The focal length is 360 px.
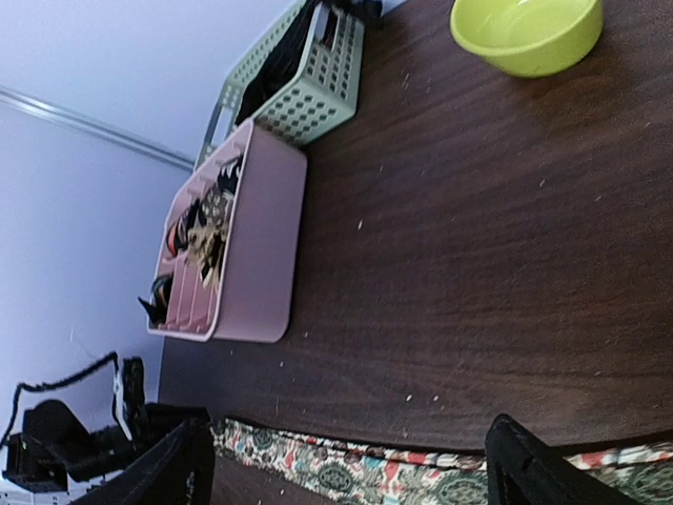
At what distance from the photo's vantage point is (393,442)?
220 millimetres

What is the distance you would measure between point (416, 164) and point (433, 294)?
0.352 ft

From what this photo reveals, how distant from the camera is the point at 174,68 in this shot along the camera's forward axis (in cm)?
54.5

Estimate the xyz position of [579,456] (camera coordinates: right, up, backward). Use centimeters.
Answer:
(11.9, -10.3, -13.0)

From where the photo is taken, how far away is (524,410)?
16.4 cm

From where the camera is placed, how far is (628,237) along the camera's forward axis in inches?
5.70

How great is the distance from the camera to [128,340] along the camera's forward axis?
2.252ft

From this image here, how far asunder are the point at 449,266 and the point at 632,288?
4.68 inches

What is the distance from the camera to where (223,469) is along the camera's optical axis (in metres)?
0.38

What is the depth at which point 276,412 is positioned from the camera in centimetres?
32.8

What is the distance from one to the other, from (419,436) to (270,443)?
0.18m

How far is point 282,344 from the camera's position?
35.0 centimetres

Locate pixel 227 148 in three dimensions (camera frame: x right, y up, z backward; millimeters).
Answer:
(-141, 125, -414)

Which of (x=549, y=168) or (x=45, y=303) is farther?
(x=45, y=303)

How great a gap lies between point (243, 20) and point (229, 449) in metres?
0.59

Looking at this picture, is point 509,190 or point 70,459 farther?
point 70,459

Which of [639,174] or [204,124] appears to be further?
[204,124]
